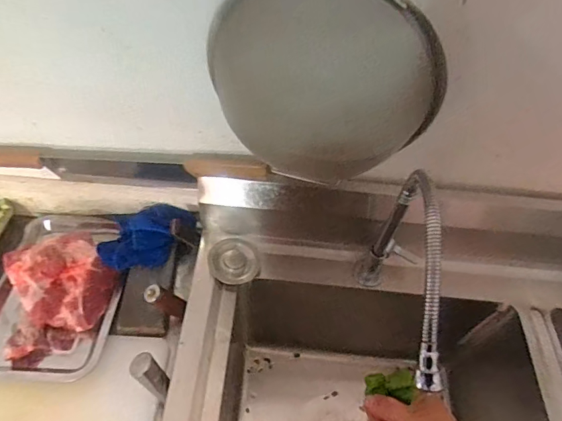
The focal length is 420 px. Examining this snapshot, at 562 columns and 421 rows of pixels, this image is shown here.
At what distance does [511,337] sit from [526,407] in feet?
0.34

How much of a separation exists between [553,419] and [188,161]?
626mm

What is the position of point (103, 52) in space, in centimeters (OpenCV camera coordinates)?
(-24.1, -21.5, 56.9)

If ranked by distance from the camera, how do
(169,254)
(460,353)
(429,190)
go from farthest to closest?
(460,353) > (169,254) > (429,190)

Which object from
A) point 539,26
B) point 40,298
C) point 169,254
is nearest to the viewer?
point 539,26

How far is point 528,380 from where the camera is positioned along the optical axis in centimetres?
64.8

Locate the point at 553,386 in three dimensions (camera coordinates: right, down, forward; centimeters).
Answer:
(39.1, 25.3, 61.9)

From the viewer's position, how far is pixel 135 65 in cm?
57.7

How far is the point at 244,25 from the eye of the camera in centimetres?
45.2

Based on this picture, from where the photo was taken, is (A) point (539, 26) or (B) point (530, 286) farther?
(B) point (530, 286)

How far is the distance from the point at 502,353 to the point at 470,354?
0.319ft

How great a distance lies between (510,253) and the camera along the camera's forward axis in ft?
2.32

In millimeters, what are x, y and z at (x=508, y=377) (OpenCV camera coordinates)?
(371, 273, 702)

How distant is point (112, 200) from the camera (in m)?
0.77

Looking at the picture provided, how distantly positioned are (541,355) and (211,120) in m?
0.60

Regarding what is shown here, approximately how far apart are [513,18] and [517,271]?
403 millimetres

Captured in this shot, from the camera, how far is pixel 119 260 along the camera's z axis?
689 millimetres

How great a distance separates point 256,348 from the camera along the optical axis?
2.909 feet

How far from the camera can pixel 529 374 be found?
0.65 meters

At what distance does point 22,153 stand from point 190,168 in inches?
11.18

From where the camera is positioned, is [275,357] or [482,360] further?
[275,357]

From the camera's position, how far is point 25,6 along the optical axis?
53.7 cm

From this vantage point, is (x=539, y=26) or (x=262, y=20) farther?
(x=539, y=26)
